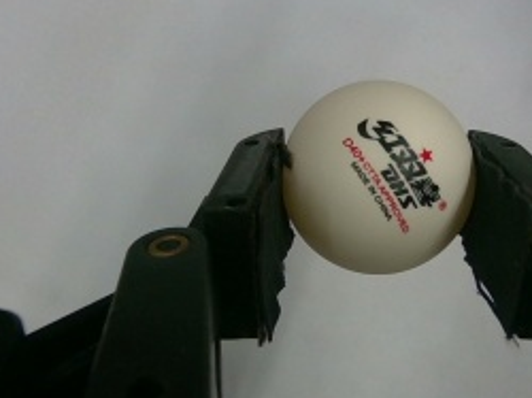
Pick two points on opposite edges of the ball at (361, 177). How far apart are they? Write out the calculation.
Physical span ≈ 3.3 cm
Endpoints: (284, 177), (473, 177)
Span in the image = 473 - 284 = 189 px
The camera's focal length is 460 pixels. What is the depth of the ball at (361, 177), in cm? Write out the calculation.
Distance from the camera = focal length · physical span / span in the image = 460 · 3.3 / 189 = 8.0 cm
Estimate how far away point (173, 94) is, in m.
0.258
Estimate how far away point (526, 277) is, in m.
0.066
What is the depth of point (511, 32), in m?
0.271
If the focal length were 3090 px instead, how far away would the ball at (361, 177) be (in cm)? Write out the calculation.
Distance from the camera = focal length · physical span / span in the image = 3090 · 3.3 / 189 = 54.0 cm
